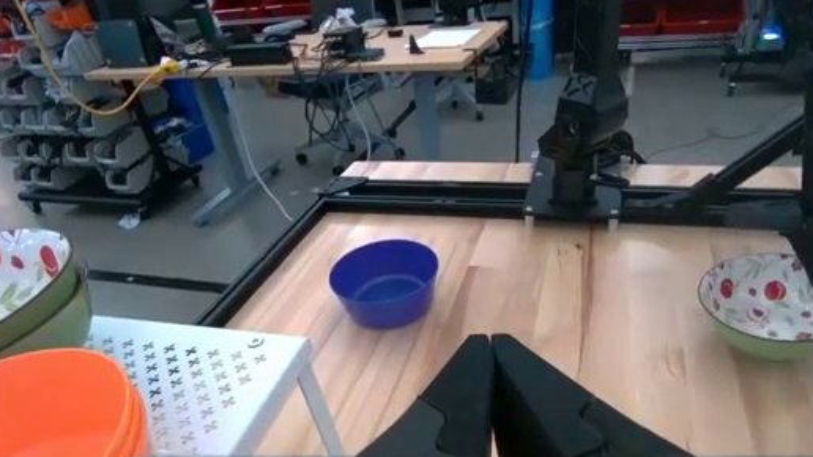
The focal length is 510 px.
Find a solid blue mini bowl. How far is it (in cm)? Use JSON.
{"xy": [385, 273], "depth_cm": 61.2}
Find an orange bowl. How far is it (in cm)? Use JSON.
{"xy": [41, 424], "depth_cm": 22.9}
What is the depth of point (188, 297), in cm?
224.8
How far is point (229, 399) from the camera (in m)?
0.27
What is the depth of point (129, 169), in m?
2.91
